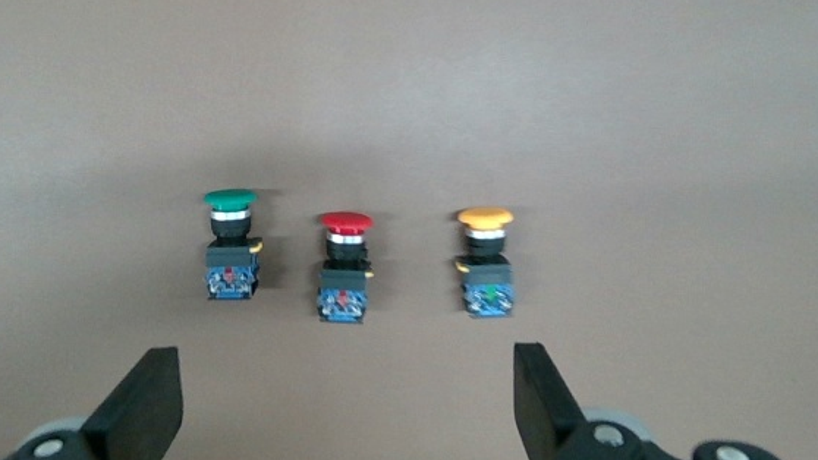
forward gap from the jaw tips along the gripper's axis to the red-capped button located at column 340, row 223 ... 24.7 cm
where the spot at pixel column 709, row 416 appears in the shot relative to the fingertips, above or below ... below
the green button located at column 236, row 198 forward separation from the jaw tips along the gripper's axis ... 24.6 cm
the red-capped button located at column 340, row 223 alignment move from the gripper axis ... 1.9 cm left, then 2.3 cm down
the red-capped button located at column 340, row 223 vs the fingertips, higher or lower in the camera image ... higher
